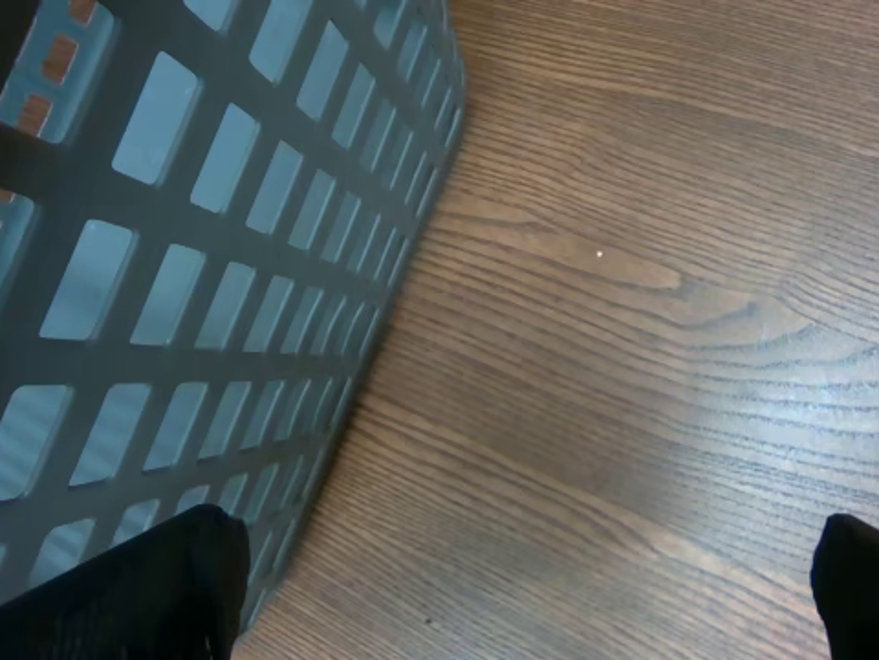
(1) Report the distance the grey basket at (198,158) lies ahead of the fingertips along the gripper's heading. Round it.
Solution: About 0.07 m.
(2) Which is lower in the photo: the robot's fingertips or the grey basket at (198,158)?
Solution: The robot's fingertips are lower in the photo.
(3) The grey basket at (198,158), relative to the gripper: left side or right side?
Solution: It's left for the grey basket at (198,158).
